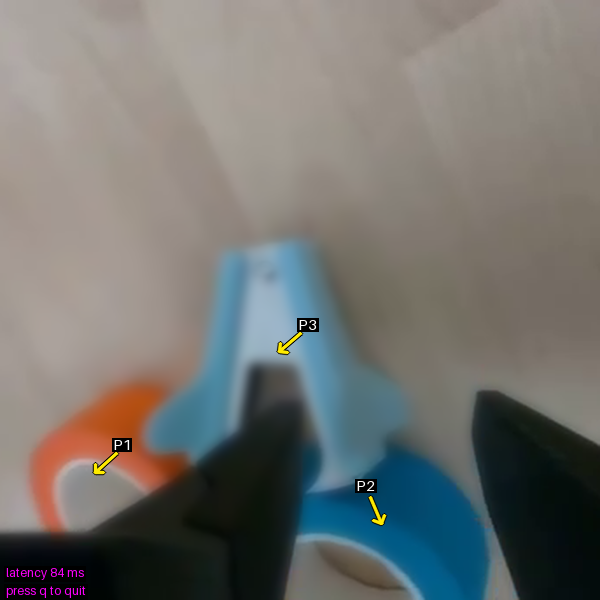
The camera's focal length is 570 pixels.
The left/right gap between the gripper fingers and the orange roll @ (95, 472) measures 8.0cm left.
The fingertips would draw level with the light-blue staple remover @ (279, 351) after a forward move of 1.8cm.
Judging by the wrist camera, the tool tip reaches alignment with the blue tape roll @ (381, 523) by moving down.
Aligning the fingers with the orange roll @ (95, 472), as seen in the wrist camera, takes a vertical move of 4.4cm down.
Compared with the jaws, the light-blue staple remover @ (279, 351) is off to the left.
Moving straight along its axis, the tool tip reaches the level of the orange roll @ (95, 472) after 4.3cm.
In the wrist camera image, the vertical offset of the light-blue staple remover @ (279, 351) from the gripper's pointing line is 0.6cm up.
